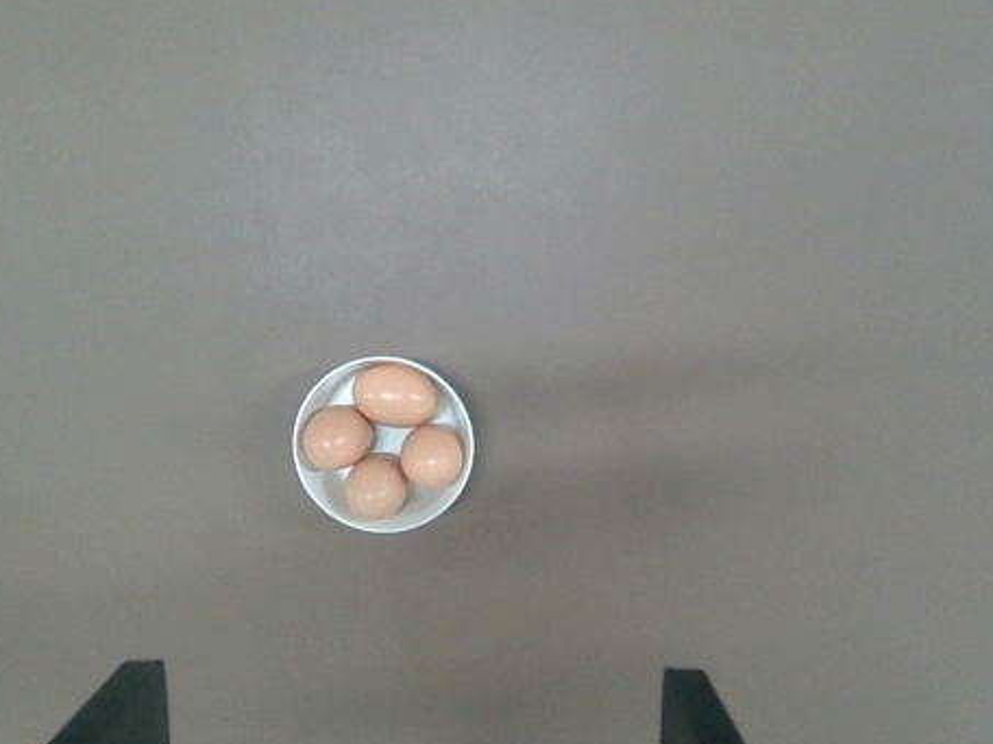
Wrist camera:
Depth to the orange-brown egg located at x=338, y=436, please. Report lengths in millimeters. 552 mm
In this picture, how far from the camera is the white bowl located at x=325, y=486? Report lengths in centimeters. 56.8 cm
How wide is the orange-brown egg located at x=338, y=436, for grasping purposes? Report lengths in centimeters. 4.4 cm
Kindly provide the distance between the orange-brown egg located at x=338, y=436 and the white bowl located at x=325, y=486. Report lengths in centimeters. 4.0 cm
